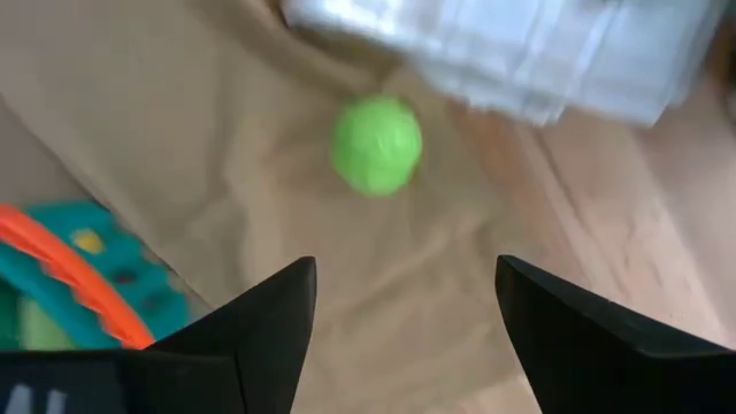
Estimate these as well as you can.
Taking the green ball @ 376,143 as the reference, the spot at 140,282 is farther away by 46 mm.
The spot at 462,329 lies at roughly 268 mm from the camera.
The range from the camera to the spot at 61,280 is 182 mm.
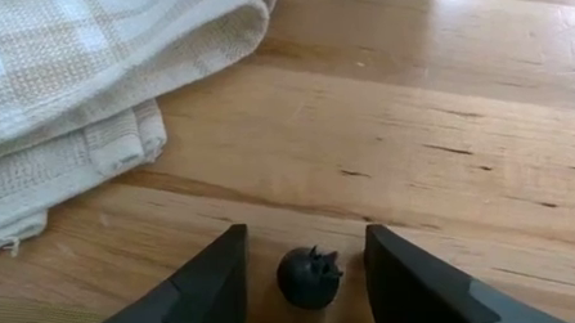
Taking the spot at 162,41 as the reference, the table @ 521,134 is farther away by 22 mm.
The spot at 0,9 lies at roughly 110 mm from the camera.
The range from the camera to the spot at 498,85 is 138 mm.
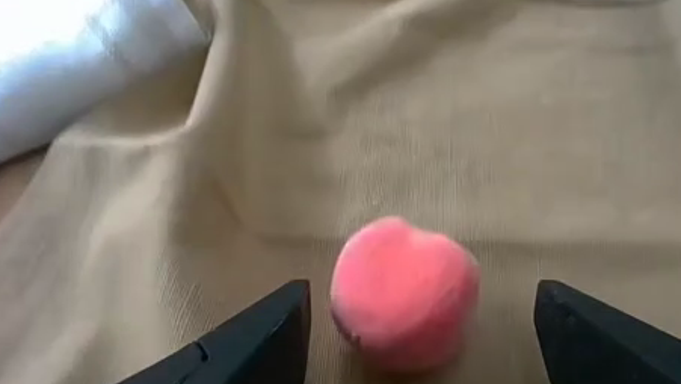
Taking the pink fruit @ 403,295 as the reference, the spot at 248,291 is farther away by 21 mm.
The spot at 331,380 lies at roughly 108 mm from the camera.
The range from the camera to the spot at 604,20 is 183 mm.
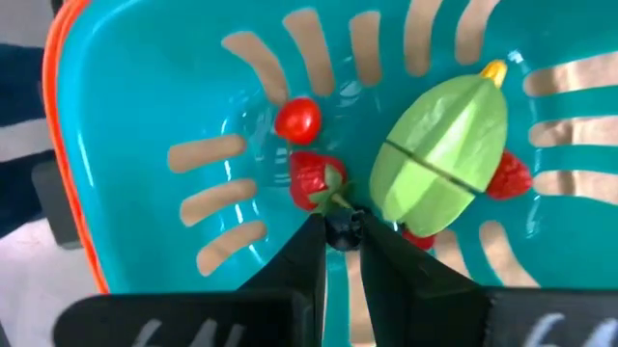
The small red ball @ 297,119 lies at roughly 158 mm from the camera.
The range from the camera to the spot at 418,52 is 164 mm.
